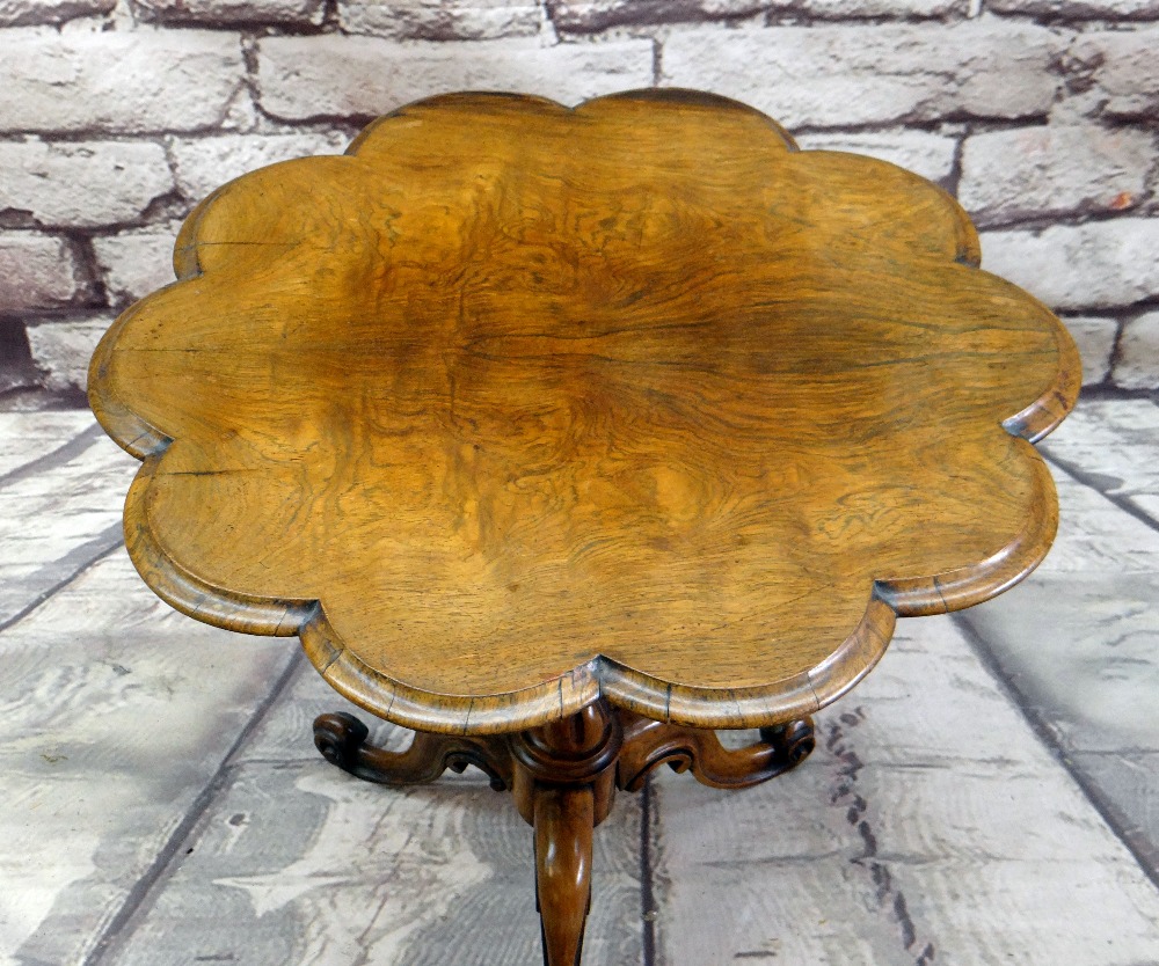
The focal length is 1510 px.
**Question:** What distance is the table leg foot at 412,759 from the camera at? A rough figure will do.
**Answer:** 1.5 m from the camera.

